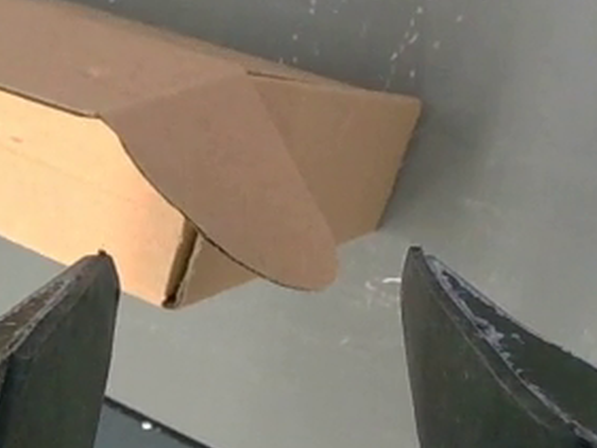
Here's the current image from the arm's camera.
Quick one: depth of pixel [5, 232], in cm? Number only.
21.7

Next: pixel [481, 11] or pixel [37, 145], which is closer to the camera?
pixel [37, 145]

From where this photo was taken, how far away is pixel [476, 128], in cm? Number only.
35.7

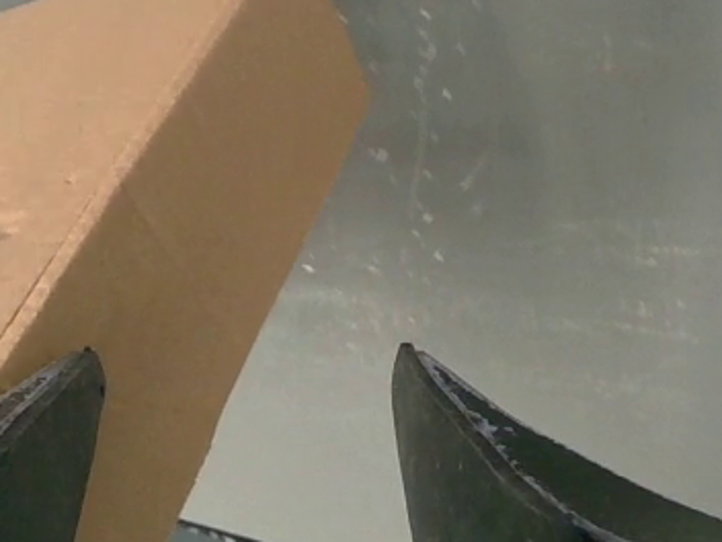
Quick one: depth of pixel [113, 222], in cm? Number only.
15.7

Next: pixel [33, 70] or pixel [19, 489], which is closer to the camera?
pixel [19, 489]

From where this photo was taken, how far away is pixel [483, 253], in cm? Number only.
28.8

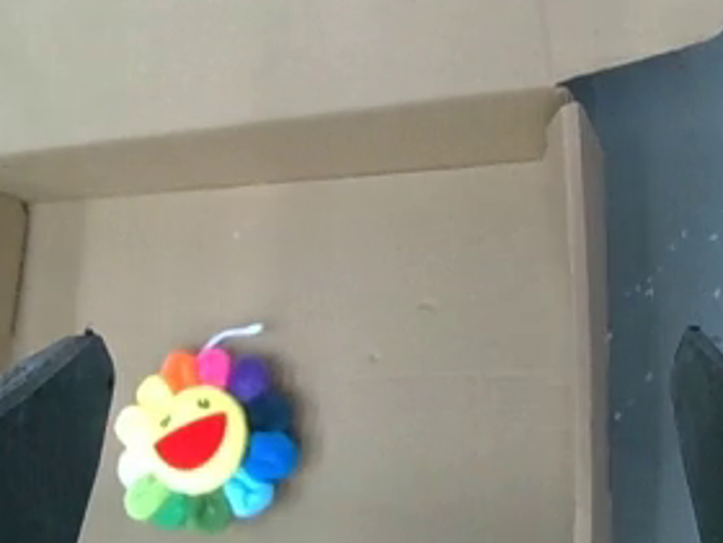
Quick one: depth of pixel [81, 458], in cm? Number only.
14.0

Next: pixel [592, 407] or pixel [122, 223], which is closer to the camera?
pixel [592, 407]

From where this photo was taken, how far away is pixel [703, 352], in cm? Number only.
13.7

